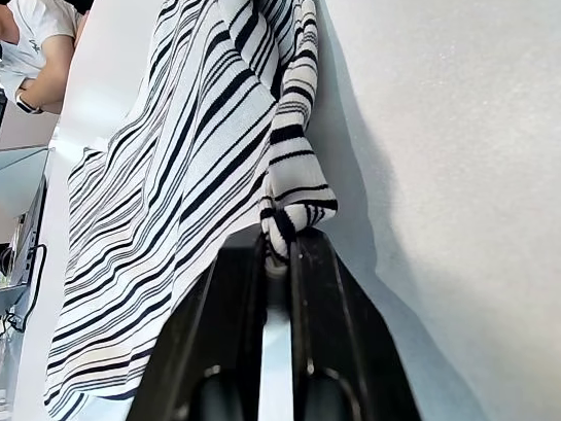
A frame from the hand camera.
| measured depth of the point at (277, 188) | 96 millimeters |
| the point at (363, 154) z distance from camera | 104 millimeters |
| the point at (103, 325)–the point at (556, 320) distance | 246 millimeters |
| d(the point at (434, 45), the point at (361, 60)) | 26 millimeters |
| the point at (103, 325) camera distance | 220 millimeters |
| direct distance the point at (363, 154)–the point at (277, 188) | 32 millimeters |
